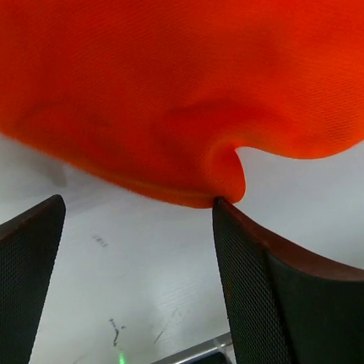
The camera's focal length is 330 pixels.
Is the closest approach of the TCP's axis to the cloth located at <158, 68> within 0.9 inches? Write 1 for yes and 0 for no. 0
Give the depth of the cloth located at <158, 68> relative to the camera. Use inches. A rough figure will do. 5
